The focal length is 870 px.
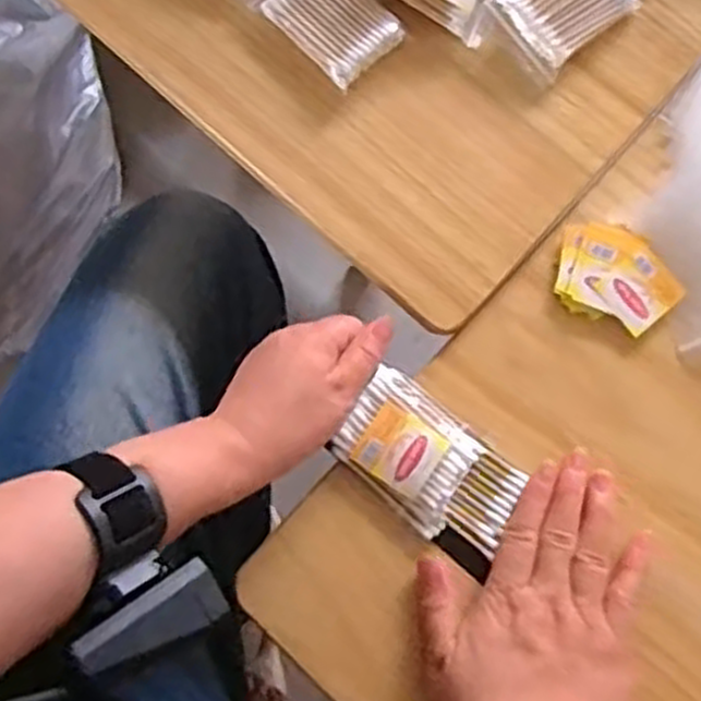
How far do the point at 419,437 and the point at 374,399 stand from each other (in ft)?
0.108

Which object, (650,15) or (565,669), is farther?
(650,15)

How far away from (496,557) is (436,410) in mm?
85

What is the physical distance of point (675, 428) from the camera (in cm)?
51.7

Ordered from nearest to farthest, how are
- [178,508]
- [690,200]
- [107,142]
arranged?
[178,508]
[690,200]
[107,142]

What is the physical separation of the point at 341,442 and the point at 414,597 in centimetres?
9.0

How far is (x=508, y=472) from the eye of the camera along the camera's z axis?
50.5cm

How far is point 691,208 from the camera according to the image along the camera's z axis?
0.519 meters

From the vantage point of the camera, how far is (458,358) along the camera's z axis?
51.9 cm

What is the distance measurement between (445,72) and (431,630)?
1.076 ft

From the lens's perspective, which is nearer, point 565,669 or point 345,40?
point 565,669

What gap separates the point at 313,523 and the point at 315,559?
0.062 ft

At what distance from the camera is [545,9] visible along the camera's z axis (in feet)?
1.742

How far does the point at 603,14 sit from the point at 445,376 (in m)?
0.254

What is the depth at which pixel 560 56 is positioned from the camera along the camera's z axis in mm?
532

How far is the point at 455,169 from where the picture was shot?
1.751 ft

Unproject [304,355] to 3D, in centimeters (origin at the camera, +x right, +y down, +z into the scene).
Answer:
(-2.4, 0.2, 48.1)

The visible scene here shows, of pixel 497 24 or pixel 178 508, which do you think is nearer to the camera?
pixel 178 508

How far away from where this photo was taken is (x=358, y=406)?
0.504 m

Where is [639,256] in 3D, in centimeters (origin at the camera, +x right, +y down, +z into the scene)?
(17.5, -5.7, 51.9)

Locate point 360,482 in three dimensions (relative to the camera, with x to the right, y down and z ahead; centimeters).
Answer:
(0.6, 7.2, 50.1)

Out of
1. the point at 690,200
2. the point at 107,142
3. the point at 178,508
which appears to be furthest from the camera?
the point at 107,142

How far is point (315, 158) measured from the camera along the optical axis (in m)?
0.533
